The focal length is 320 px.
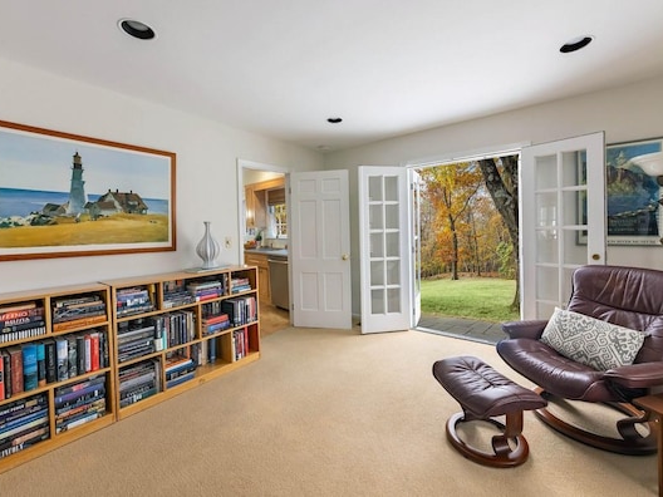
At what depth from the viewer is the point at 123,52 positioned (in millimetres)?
2020

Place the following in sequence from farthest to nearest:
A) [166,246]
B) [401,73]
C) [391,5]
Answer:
[166,246] → [401,73] → [391,5]

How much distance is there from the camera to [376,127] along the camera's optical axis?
3.74 meters

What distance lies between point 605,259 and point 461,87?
6.18 feet

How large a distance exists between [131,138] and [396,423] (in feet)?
9.90

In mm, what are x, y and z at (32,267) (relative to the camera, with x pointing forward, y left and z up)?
(2173, 2081, -135)

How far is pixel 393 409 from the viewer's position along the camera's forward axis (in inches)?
89.7

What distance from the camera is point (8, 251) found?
205 cm

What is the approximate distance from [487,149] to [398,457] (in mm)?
3069

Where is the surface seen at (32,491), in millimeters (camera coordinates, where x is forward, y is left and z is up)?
(1575, 1508, -1221)

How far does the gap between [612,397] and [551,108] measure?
2623 millimetres

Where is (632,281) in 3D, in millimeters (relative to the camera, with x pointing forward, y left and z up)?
(2232, -2025, -224)

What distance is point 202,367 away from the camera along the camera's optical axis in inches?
114

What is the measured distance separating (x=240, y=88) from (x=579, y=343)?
3.06 meters

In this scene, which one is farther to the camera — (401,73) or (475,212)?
(475,212)

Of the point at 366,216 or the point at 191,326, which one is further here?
the point at 366,216

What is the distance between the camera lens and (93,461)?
1.79m

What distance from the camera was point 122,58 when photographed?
2.09 meters

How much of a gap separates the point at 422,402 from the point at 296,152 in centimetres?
337

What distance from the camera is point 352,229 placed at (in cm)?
456

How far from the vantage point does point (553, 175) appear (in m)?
3.03

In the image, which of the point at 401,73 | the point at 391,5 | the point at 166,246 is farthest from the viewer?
the point at 166,246

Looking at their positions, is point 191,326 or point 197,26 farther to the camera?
point 191,326
